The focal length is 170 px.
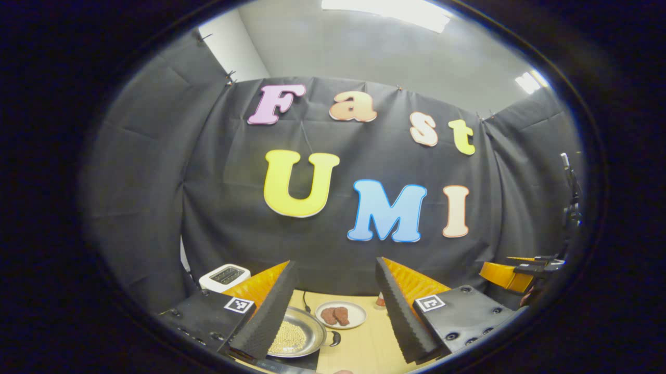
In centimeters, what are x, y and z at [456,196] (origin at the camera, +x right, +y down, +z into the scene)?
(62.2, 3.7, 66.6)

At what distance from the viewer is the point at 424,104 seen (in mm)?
763

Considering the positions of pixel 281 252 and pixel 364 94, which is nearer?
pixel 281 252

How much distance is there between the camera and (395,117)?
74.3cm

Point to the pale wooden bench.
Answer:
(364, 345)

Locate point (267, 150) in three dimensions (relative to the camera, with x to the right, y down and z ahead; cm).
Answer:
(-30.7, -20.6, 72.0)

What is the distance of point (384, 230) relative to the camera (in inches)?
26.61

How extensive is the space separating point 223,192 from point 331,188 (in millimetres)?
530

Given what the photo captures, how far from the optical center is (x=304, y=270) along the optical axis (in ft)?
2.267

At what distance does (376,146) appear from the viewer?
0.719 metres

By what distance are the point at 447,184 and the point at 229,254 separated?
118.3 cm

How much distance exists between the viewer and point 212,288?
33.6 cm

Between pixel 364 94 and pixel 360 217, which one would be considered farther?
pixel 364 94

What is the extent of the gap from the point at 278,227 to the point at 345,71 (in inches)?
70.59

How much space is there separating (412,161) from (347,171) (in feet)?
1.027

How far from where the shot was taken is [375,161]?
2.335 feet

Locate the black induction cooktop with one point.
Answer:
[292,364]

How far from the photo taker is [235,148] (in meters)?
0.718
